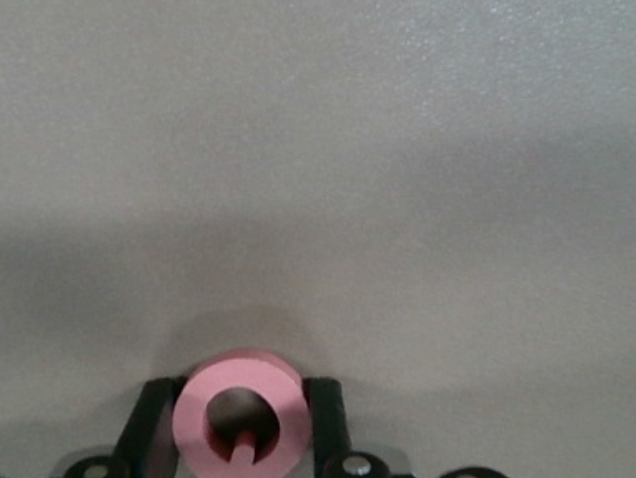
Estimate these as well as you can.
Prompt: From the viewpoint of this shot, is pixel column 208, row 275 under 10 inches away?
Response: yes

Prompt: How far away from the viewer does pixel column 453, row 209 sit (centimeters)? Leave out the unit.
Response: 15.8

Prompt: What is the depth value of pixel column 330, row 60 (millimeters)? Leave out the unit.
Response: 150

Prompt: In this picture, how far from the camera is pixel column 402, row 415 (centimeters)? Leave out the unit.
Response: 16.5

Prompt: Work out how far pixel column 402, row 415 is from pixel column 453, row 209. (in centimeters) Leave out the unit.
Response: 5.3

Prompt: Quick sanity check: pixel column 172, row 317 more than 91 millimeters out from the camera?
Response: yes

